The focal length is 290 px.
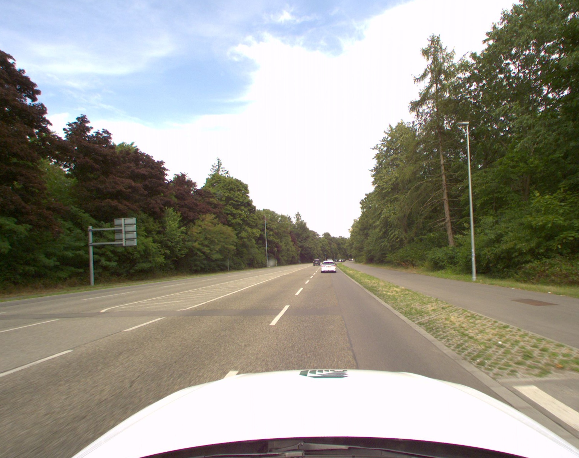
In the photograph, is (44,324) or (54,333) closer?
(54,333)

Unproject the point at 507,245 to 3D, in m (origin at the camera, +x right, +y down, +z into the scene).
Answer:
(10.04, 0.74, 12.47)

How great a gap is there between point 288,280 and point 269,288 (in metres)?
5.55

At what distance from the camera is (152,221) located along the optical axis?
3583 cm

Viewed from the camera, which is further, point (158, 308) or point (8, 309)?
point (8, 309)

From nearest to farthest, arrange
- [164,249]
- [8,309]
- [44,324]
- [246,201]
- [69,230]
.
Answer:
[44,324], [8,309], [69,230], [164,249], [246,201]

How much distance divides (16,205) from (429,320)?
75.6ft

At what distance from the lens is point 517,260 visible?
12696 mm

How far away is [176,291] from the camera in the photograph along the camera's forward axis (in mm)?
16513

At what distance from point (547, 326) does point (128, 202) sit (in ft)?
114

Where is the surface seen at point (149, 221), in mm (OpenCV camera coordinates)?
(-15136, -671, 34246)

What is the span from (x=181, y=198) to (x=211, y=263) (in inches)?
400

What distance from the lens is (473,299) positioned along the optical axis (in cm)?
904

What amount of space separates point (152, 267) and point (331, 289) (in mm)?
25646

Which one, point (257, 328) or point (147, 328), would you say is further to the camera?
point (147, 328)

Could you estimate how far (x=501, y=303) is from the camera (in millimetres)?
8196

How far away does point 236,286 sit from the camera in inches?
706

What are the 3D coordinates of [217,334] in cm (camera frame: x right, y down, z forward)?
(-149, 222, 621)

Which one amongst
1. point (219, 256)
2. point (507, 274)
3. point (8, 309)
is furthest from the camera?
point (219, 256)

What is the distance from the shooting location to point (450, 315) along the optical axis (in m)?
6.93

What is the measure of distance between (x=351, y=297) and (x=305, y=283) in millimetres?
7796

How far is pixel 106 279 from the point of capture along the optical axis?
26640 mm

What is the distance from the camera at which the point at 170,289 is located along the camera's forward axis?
17.9 metres
